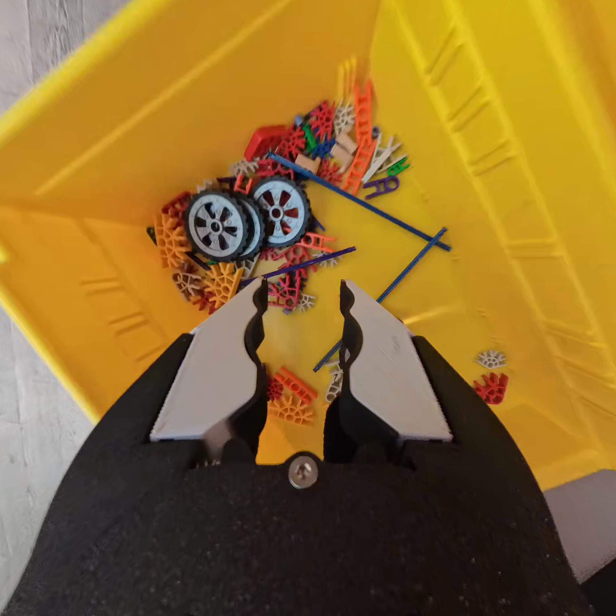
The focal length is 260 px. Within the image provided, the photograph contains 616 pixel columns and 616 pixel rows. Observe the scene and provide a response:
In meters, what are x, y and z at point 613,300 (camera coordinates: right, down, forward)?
(0.119, -0.003, 0.101)

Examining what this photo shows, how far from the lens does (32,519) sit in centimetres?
119.9

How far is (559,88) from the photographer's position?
0.267 ft

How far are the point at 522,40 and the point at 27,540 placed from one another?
2.163 meters

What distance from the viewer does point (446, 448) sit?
0.198 feet

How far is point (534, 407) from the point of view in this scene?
0.190 m

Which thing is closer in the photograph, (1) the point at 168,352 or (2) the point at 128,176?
(1) the point at 168,352

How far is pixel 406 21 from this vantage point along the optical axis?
11.6 centimetres

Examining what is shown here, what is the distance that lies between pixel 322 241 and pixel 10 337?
4.764 feet

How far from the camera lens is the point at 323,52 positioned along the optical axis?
130 millimetres

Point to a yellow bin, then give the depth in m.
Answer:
(133, 133), 0.116 m

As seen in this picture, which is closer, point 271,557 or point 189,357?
point 271,557

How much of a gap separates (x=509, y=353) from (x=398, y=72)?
18.7 centimetres

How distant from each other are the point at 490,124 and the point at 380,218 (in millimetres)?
78

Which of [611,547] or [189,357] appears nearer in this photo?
[189,357]

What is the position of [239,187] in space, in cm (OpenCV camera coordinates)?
(-4.5, -8.0, 17.1)

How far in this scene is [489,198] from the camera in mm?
126

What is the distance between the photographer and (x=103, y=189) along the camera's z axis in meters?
0.137
